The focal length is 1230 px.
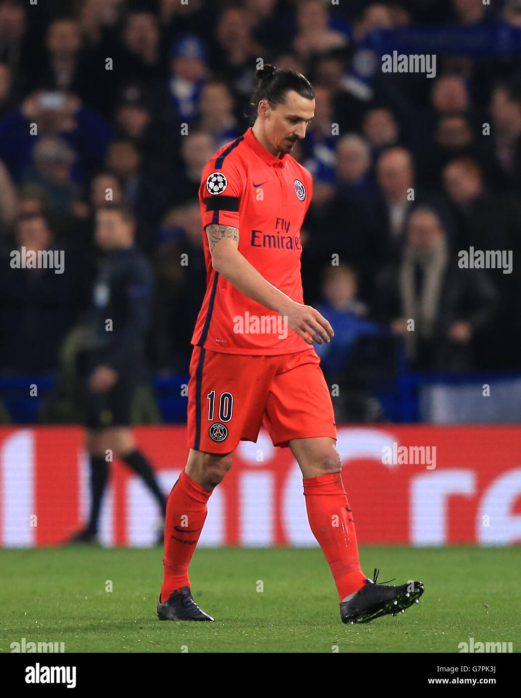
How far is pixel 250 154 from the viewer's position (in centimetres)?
481

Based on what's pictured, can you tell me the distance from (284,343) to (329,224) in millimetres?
5008

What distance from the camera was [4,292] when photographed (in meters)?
9.48

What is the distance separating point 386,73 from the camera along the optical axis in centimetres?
1088

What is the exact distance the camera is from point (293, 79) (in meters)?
4.75

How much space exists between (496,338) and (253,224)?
5.11m

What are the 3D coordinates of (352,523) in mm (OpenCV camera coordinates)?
(351, 668, 4707)

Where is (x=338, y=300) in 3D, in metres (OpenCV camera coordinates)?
(0.57, -0.36, 9.09)

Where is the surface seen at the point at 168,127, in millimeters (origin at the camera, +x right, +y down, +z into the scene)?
(-803, -1944, 10781)

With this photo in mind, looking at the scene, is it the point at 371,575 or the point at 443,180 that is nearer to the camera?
the point at 371,575

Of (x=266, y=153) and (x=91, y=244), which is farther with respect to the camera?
(x=91, y=244)

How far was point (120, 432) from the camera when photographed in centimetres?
868

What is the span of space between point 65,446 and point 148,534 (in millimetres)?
877

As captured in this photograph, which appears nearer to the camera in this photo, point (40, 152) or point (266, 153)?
point (266, 153)

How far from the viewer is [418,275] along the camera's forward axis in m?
9.28

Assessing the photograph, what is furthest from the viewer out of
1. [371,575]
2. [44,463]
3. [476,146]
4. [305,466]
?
[476,146]

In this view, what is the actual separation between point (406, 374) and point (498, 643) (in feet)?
15.9

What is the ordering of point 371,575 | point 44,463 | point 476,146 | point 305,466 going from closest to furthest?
point 305,466 < point 371,575 < point 44,463 < point 476,146

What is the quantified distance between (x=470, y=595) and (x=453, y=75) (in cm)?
653

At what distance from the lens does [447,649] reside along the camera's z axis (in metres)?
4.01

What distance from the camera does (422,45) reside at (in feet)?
36.2

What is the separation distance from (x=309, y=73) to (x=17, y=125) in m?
2.62

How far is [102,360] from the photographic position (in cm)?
892
